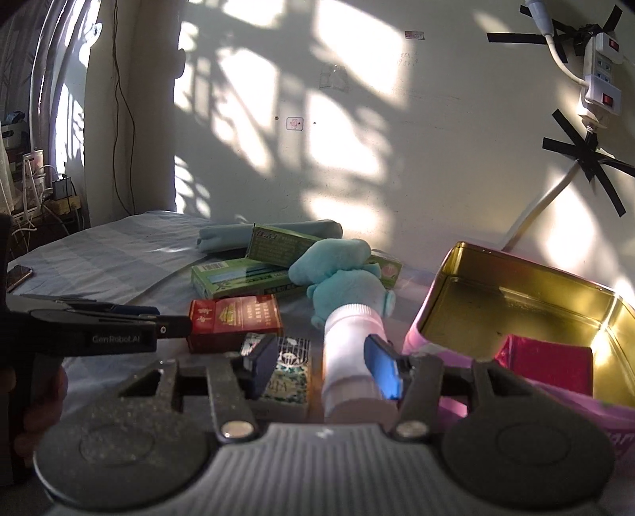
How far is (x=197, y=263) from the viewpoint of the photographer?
404 millimetres

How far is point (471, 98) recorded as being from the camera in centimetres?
34.8

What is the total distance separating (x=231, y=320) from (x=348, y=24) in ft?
1.599

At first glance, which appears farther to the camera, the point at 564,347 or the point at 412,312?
the point at 412,312

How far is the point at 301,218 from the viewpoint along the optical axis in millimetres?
543

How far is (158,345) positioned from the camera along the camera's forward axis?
9.45 inches

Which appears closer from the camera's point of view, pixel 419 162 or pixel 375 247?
pixel 419 162

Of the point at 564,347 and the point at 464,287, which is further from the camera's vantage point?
the point at 464,287

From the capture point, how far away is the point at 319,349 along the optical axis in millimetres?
265

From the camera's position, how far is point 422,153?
0.415m

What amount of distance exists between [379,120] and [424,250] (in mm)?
226

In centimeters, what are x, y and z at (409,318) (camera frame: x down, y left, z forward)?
(5.2, -9.7, 32.9)

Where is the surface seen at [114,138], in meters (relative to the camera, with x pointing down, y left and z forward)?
(-0.387, 0.606, 0.619)

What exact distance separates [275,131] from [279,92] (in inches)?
2.95

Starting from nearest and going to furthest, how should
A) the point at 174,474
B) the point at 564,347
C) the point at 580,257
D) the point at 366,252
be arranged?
the point at 174,474 < the point at 564,347 < the point at 366,252 < the point at 580,257

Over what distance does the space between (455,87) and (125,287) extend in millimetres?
549

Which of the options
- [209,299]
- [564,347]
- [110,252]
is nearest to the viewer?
[564,347]

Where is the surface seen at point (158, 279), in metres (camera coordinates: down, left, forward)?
(0.008, 0.225, 0.352)

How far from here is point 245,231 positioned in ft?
1.328

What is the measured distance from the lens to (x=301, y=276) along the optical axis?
32.0cm

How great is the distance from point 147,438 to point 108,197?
899 millimetres

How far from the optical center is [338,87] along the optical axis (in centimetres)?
42.0

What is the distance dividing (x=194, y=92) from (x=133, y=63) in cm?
32.3
